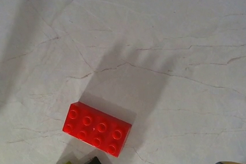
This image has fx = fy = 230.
the red brick at column 97, row 129 major axis length: 6 cm
